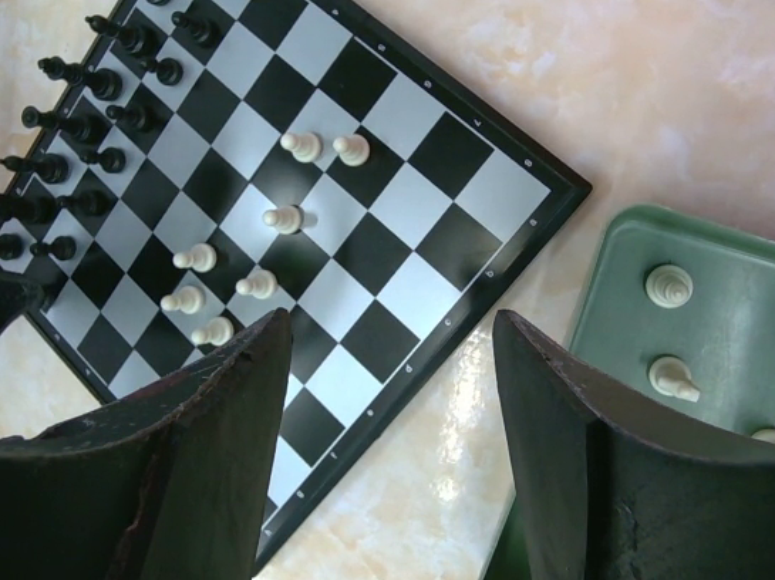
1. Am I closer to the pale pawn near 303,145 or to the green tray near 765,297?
pale pawn
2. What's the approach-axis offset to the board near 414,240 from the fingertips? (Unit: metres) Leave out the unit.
0.100
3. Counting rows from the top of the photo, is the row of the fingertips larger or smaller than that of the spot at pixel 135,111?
larger
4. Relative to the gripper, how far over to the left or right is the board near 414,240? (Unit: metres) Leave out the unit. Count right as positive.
0.008
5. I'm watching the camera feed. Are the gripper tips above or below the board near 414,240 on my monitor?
below
